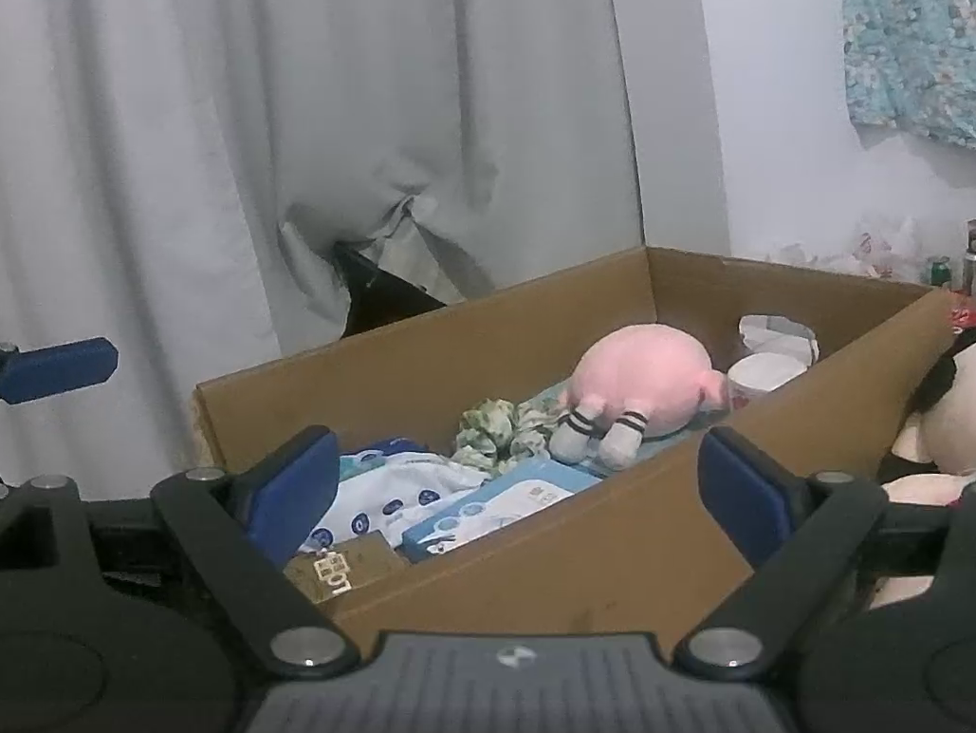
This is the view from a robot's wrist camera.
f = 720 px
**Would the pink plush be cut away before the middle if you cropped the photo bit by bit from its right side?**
yes

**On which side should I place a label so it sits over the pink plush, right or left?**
right

